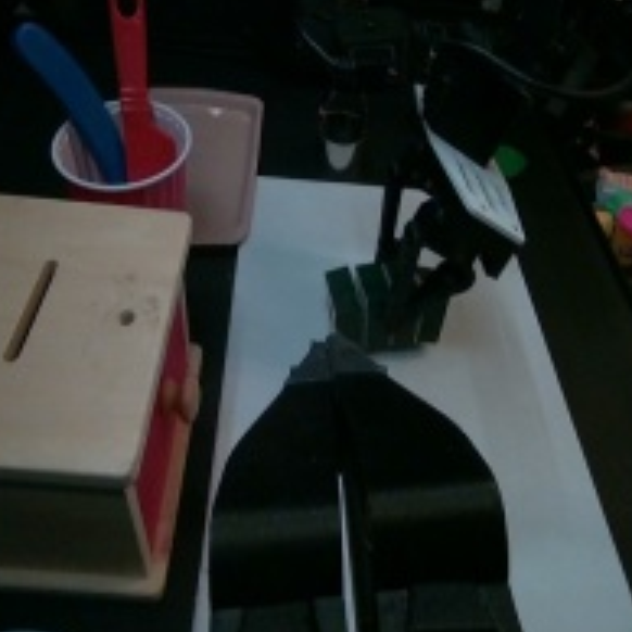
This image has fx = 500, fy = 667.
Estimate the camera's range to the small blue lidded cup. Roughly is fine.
Small blue lidded cup not visible

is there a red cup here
Yes

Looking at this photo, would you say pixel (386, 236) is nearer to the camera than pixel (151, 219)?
No

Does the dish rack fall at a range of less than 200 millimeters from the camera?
Can't see any dish rack

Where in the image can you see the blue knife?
(53, 76)

